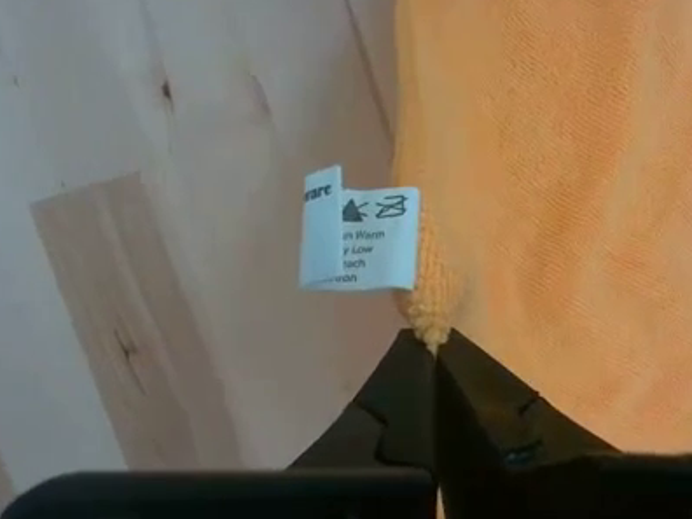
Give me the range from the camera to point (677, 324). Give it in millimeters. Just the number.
230

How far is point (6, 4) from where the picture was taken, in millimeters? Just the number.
195

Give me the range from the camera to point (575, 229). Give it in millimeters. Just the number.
219

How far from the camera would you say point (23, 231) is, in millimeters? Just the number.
197

